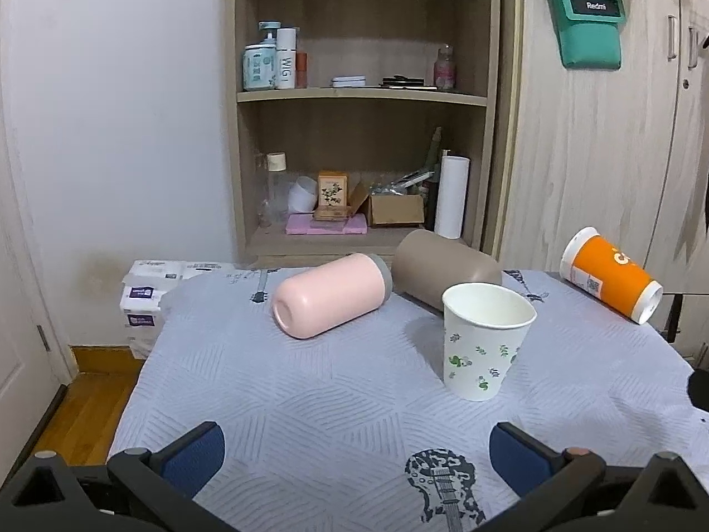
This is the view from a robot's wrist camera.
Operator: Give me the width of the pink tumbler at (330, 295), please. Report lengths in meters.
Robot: ~0.058 m.
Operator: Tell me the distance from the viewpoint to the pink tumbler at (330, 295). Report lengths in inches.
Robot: ~15.2 in.
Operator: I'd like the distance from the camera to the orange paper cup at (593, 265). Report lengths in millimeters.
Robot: ~472 mm.
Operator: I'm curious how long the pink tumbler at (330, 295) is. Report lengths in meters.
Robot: ~0.124 m.
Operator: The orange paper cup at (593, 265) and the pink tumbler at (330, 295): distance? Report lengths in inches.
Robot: ~13.7 in.
